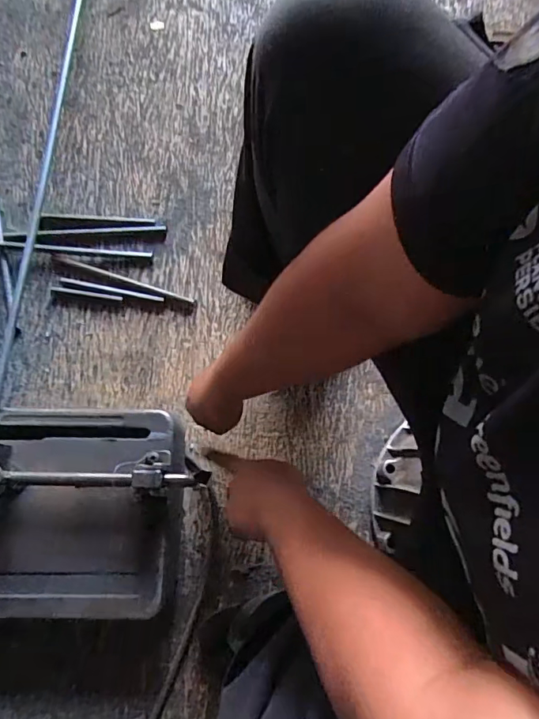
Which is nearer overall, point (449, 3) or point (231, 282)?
point (231, 282)

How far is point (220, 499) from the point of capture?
66.1cm

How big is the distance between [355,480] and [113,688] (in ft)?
1.350

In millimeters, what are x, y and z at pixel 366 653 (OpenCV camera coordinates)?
(52, 159, 254)

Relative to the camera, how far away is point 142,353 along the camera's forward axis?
0.720 m

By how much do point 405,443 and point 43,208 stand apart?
26.79 inches

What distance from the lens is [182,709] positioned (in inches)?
23.26

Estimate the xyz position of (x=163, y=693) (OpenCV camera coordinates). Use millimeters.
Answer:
(-135, 423, 595)

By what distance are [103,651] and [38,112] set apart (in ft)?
2.843

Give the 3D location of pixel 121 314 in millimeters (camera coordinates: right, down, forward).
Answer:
(-232, -71, 734)

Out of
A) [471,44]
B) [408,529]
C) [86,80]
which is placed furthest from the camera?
[86,80]

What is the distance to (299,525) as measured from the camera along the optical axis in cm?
37.0

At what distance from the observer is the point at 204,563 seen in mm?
638

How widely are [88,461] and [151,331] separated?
0.220 metres

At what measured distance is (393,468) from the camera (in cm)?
64.4

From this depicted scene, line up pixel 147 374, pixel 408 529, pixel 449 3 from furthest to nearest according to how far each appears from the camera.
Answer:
pixel 449 3, pixel 147 374, pixel 408 529

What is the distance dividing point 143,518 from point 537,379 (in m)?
0.521

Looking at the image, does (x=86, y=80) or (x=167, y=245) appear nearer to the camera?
(x=167, y=245)

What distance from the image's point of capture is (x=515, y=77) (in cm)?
19.5

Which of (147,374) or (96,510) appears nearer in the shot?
(96,510)

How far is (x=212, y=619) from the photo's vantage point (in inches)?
24.19

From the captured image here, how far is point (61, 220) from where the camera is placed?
2.512 feet

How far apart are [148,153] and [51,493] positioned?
0.581 meters
